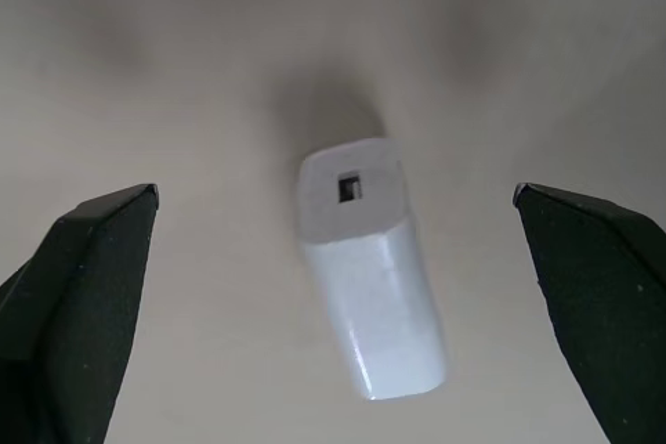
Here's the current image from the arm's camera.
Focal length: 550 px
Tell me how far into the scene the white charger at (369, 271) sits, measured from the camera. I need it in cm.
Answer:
About 10.2 cm.
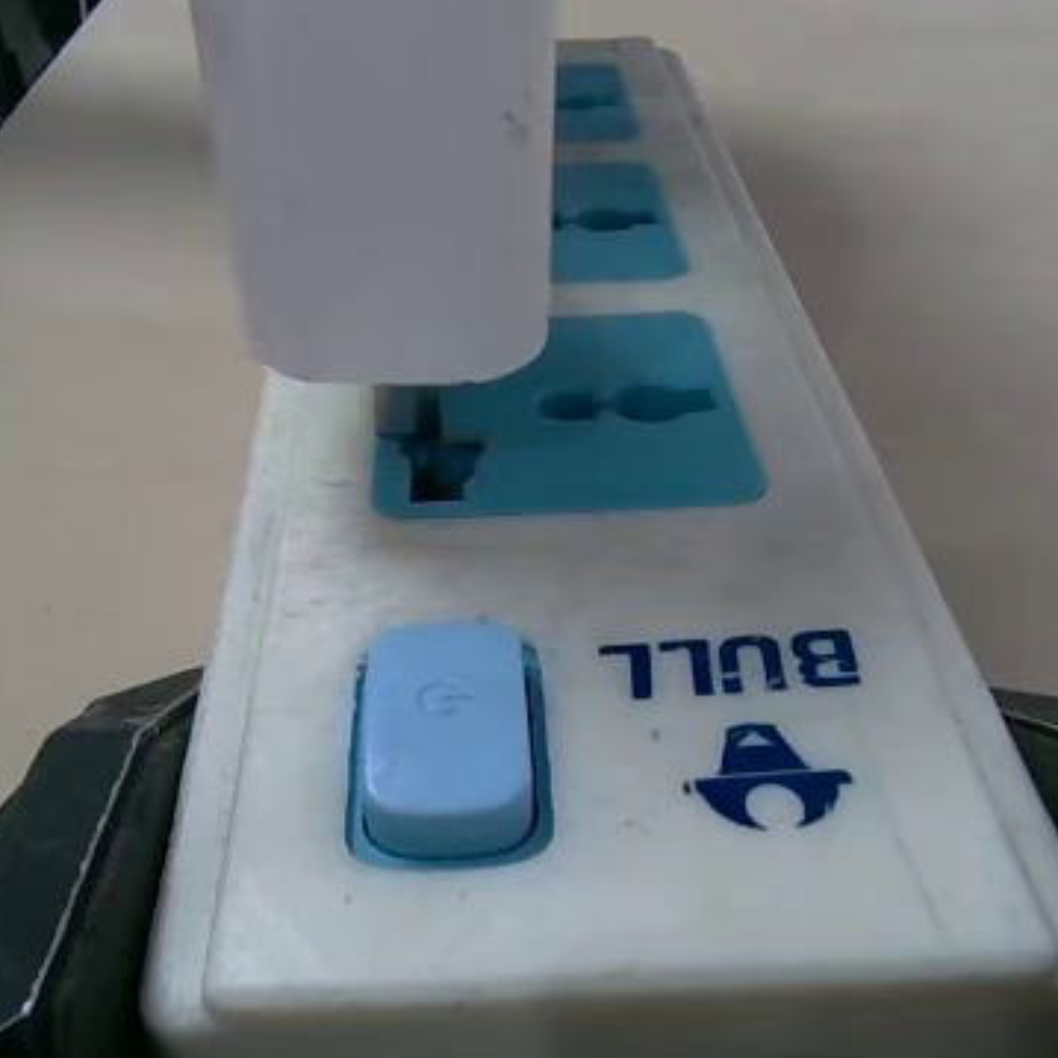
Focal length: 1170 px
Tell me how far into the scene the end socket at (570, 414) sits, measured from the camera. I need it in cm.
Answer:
About 10.7 cm.
